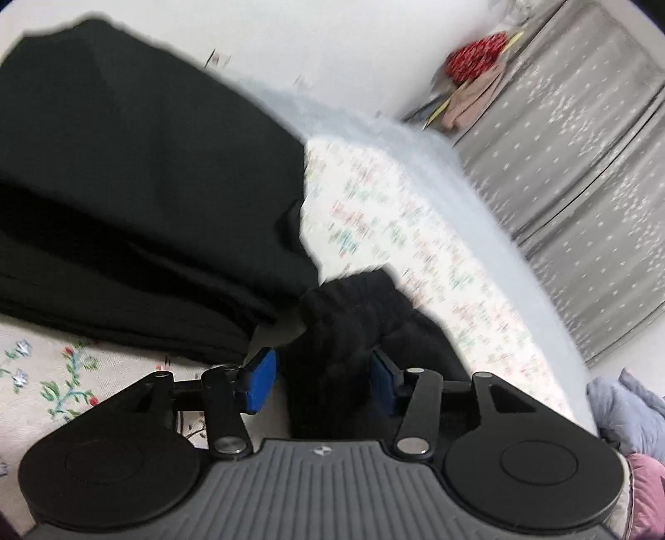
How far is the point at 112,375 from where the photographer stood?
0.440 feet

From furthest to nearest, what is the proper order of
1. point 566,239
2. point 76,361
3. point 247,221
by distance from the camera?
1. point 566,239
2. point 247,221
3. point 76,361

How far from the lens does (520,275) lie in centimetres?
90.6

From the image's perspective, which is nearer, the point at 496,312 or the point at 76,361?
the point at 76,361

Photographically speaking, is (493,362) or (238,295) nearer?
(238,295)

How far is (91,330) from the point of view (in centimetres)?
12.6

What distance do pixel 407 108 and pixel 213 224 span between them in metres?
2.327

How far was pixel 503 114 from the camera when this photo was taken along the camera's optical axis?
5.598 ft

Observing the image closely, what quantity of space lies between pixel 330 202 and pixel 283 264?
0.200 meters

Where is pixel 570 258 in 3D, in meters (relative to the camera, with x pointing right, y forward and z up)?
(1.762, 1.698, 0.193)

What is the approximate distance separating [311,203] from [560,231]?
217.0 centimetres

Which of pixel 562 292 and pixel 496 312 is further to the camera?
pixel 562 292

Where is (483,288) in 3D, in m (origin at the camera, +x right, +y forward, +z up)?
(0.305, 0.540, -0.005)

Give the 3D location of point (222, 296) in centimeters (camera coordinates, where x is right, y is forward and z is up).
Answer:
(-5.5, 16.5, -0.6)

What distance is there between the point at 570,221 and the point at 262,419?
2.343 metres

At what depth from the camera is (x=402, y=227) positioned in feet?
1.489

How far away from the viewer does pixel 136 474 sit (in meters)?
0.048

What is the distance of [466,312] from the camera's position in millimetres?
438

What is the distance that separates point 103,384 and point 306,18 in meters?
1.348

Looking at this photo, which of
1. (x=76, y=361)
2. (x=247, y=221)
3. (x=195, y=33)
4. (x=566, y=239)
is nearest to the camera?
(x=76, y=361)

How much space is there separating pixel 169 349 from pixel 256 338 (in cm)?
5.4

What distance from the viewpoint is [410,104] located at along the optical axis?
1.945 meters

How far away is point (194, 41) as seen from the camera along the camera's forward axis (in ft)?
2.430
